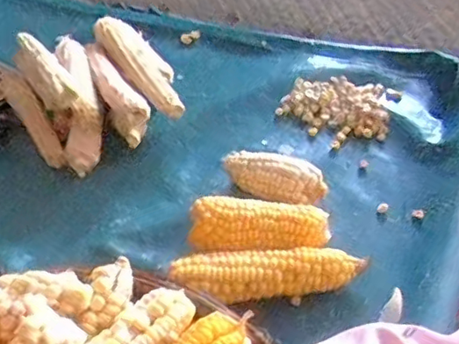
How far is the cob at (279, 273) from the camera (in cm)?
48.7
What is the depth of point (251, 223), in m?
0.486
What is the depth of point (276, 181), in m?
0.529
